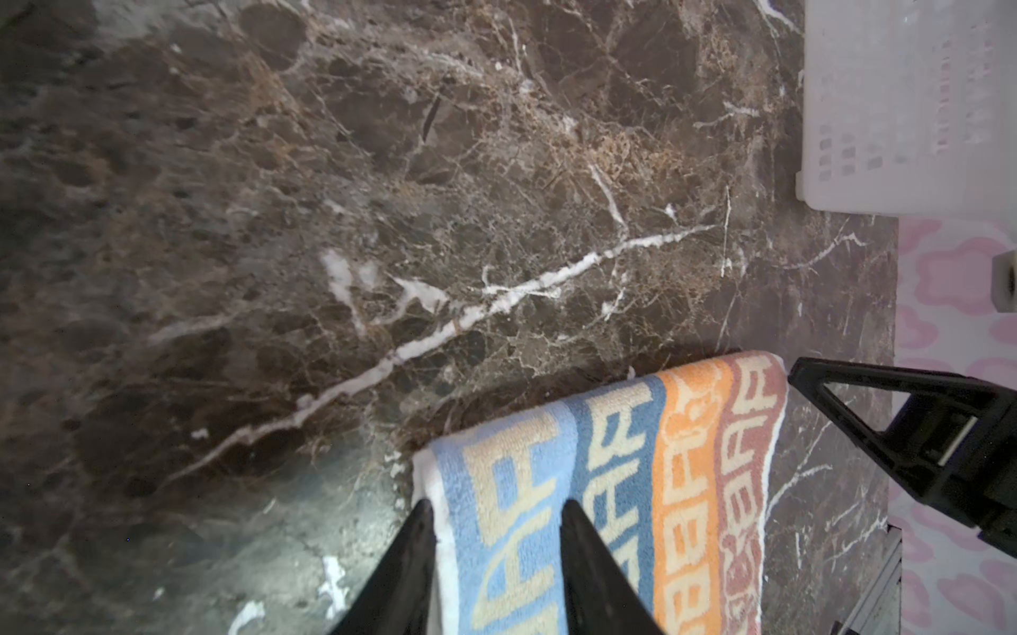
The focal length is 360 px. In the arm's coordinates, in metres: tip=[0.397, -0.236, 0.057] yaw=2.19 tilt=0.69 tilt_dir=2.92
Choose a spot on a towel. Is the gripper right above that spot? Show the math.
Towel: at (658, 448)
Spot straight below the gripper: (447, 480)
Offset right in the picture: about 0.129 m
Offset up in the picture: about -0.019 m (as if seen from straight overhead; perspective puts the point's pixel above the landing spot)
Picture right, in the arm's axes = (cos(yaw), sin(yaw)) = (cos(2.19), sin(2.19)) = (-0.580, 0.814)
Picture up, in the arm's axes = (-sin(yaw), cos(yaw)) = (-0.814, -0.580)
Move = offset right * picture right + offset up * picture up = 0.129 * (-0.580, 0.814) + (-0.019) * (-0.814, -0.580) = (-0.059, 0.116) m
Target = tip + move = (0.397, -0.236) + (-0.059, 0.116) = (0.338, -0.120) m
Distance to move = sqrt((-0.059)^2 + 0.116^2) = 0.130 m
Lined up (within 0.02 m)? 0.130 >= 0.02, so no
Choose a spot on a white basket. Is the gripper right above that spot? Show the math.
White basket: at (909, 144)
Spot straight below the gripper: (447, 480)
Offset right in the picture: about 0.298 m
Offset up in the picture: about 0.148 m
Picture right, in the arm's axes = (cos(yaw), sin(yaw)) = (cos(2.19), sin(2.19)) = (-0.580, 0.814)
Picture up, in the arm's axes = (-sin(yaw), cos(yaw)) = (-0.814, -0.580)
Move = offset right * picture right + offset up * picture up = 0.298 * (-0.580, 0.814) + 0.148 * (-0.814, -0.580) = (-0.293, 0.157) m
Target = tip + move = (0.397, -0.236) + (-0.293, 0.157) = (0.104, -0.079) m
Distance to move = sqrt((-0.293)^2 + 0.157^2) = 0.332 m
Lined up (within 0.02 m)? 0.332 >= 0.02, so no
